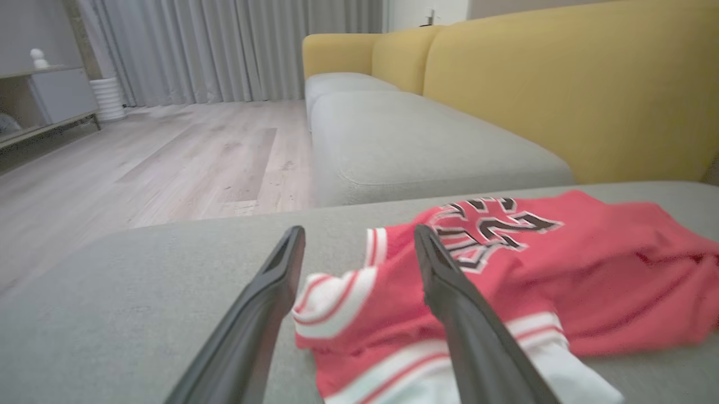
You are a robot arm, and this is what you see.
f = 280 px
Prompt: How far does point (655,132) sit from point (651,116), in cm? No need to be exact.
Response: 3 cm.

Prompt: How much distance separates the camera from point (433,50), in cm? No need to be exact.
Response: 134 cm.

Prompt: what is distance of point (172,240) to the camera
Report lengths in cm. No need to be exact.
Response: 31 cm.

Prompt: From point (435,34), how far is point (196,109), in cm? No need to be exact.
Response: 260 cm.

